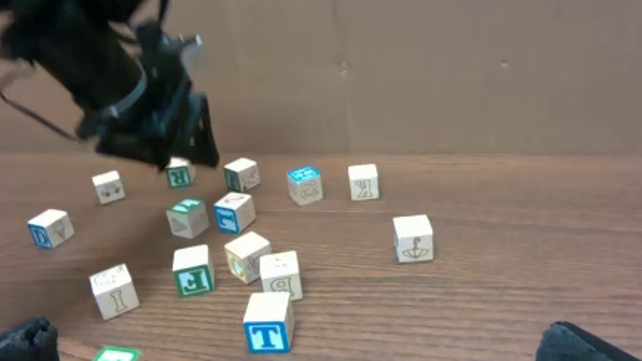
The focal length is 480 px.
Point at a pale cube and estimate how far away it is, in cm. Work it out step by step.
Location: (112, 286)
Endpoints: (106, 269), (122, 312)
Apparent span = sqrt((122 - 106)^2 + (312 - 269)^2) = 46 px
Actual span: about 3.9 cm
Distance from the camera = focal length * actual span / apparent span = 480 * 3.9 / 46 = 40.7 cm
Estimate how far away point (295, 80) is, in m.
0.629
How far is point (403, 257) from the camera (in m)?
0.414
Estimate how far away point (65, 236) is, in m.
0.526
